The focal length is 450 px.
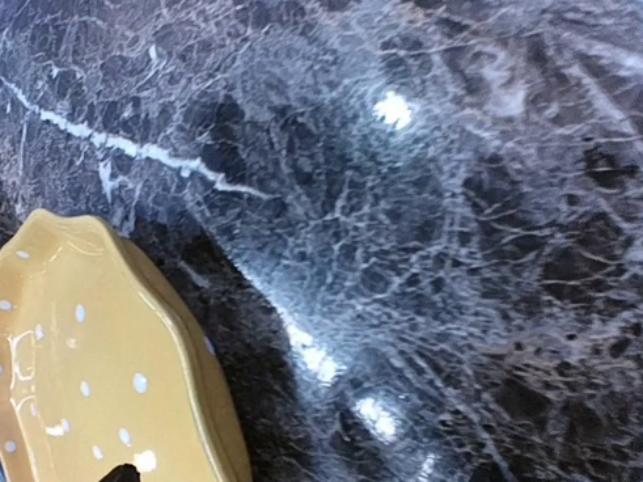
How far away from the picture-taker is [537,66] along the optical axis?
9.4cm

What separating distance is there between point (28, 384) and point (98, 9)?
19.9 centimetres

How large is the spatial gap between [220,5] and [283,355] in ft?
0.404

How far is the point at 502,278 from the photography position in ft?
0.320

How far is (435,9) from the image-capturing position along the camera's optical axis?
10.7cm

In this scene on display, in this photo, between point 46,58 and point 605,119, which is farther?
point 46,58

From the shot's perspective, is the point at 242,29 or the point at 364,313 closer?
the point at 364,313

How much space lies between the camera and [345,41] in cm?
12.1

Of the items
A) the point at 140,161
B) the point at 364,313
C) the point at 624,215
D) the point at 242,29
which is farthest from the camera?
the point at 140,161

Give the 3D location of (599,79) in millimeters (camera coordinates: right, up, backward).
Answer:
(65, 38, -87)

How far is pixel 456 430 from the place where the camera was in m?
0.100

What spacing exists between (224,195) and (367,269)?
5.4 cm

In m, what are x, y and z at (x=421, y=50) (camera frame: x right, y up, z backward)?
(0.026, 0.050, -0.109)

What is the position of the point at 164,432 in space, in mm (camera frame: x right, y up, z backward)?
(-53, -65, -137)

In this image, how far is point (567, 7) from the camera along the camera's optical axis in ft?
0.296

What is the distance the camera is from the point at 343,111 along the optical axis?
12.0cm

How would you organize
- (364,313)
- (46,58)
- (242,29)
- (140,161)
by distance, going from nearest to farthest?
(364,313)
(242,29)
(140,161)
(46,58)

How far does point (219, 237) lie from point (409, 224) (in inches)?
2.43

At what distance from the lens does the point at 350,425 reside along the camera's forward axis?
11.4cm

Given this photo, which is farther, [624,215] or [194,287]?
[194,287]

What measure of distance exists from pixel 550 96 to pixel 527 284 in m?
0.045

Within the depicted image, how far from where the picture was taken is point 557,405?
0.089 metres

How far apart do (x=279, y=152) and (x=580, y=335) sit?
94mm
